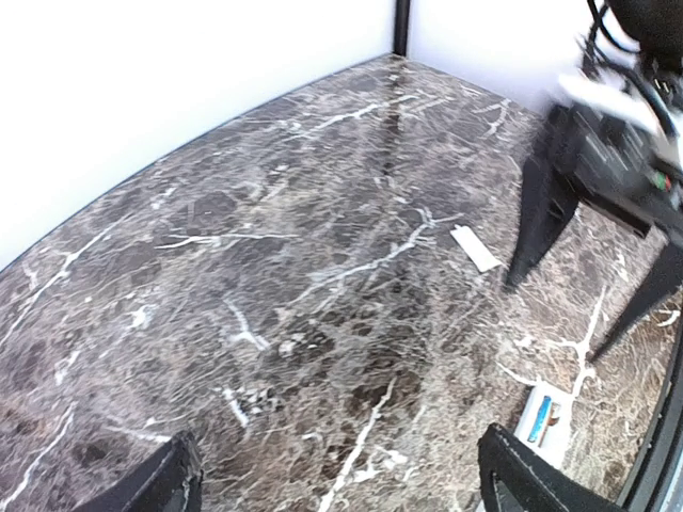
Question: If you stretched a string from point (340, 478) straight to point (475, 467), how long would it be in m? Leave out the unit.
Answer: 0.108

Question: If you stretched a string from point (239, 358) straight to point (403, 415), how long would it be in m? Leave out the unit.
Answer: 0.151

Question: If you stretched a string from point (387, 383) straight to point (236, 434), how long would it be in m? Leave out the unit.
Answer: 0.135

